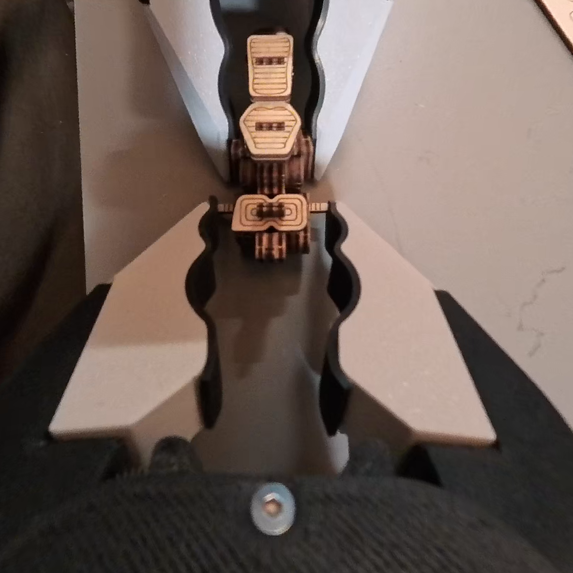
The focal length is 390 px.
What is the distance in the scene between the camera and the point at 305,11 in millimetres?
164

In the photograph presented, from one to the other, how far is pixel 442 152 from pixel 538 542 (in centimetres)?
14.0

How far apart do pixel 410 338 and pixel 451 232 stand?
0.090 meters

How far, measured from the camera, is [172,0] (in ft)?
0.344

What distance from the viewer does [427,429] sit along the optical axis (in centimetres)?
6.7

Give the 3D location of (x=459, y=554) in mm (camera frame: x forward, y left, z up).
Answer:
(51, -20, -31)

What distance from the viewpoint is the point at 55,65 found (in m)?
0.169

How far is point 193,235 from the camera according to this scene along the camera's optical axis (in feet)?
0.355

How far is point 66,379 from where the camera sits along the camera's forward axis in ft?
0.236

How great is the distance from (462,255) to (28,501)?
0.487 ft

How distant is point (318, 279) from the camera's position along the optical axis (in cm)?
15.2

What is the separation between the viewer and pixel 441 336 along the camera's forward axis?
0.271ft

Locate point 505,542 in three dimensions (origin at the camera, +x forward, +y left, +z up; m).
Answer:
(0.052, -0.026, -0.030)

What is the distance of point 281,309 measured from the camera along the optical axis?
150mm

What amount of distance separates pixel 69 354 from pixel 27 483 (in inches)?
0.91

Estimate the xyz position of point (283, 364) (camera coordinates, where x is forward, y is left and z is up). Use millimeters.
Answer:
(148, 1, -27)
